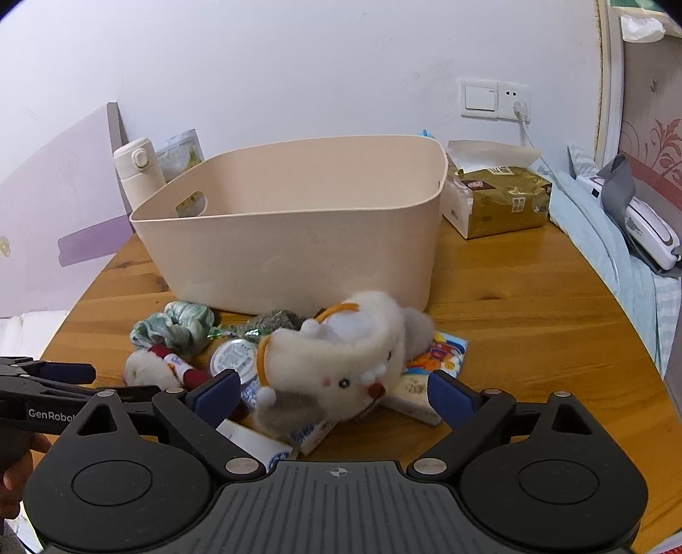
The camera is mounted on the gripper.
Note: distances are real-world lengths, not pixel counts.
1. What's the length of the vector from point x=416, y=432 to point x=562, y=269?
My estimate is 10.0 in.
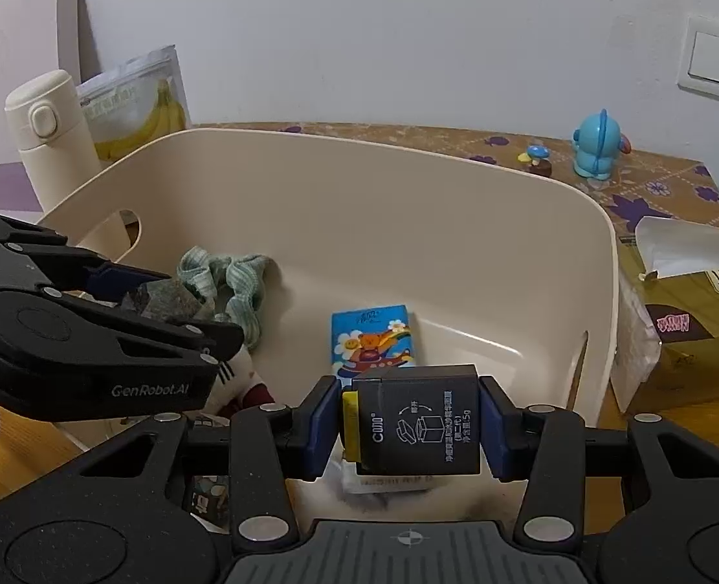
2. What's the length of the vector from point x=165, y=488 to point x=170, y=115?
My estimate is 17.4 in.
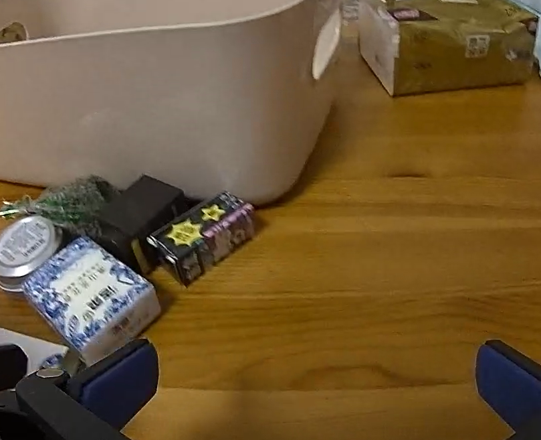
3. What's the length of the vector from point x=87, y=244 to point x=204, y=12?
My estimate is 9.6 in.
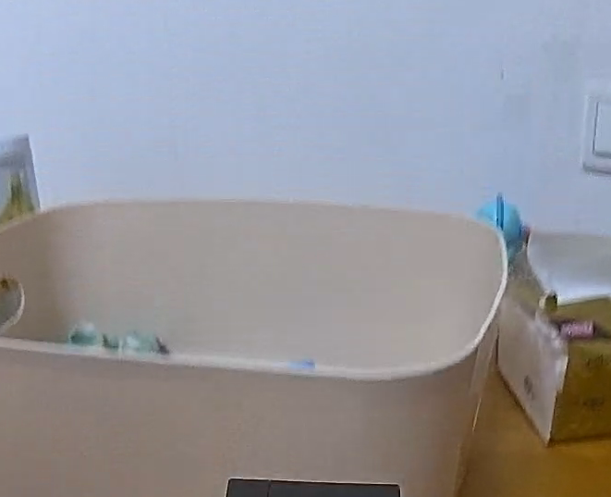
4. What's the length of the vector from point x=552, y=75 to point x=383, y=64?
My estimate is 6.5 in.
